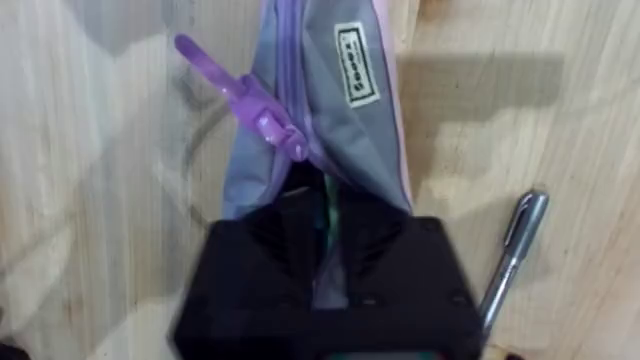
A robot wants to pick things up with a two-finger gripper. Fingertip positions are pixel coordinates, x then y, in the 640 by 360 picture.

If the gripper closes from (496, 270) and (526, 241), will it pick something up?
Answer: No

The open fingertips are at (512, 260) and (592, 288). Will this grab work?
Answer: No

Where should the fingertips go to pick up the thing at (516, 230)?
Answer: [[485, 253], [534, 265]]

